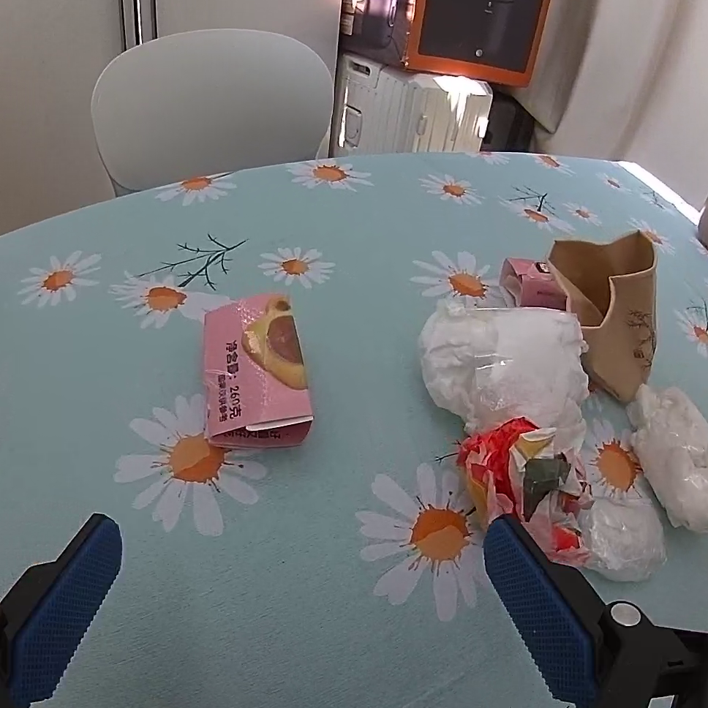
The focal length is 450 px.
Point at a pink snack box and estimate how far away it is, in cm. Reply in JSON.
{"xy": [254, 369], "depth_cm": 17.4}
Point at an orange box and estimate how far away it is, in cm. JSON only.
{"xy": [461, 26], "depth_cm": 70.9}
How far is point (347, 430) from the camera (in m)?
0.19
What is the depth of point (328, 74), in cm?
61.6
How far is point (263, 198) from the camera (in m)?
0.30
